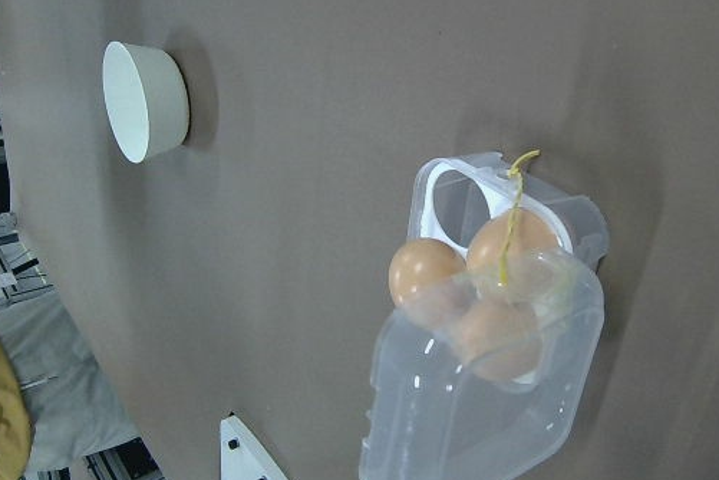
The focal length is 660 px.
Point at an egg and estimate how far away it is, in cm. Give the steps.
Position in the image: (498, 334)
Edges: (494, 301), (494, 381)
Size in pixels = 381 - 301 = 80 px
Physical size: about 2.8 cm
Depth = focal length * physical size / size in pixels = 660 * 2.8 / 80 = 23.1 cm
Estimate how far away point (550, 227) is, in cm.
29.8
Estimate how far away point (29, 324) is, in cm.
149.5
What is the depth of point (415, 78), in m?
0.40
